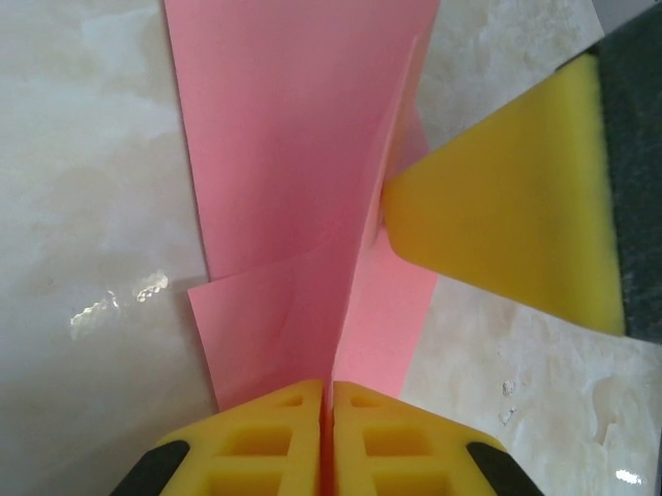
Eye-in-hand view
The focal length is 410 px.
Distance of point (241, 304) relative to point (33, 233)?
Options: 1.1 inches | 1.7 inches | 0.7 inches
1.7 inches
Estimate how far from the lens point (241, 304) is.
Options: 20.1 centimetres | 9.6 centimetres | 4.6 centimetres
9.6 centimetres
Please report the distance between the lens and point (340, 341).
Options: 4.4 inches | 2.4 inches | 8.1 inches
4.4 inches
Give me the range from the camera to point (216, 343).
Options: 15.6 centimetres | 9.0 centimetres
9.0 centimetres
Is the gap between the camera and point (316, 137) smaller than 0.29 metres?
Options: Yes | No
Yes
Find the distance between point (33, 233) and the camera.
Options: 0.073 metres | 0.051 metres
0.073 metres
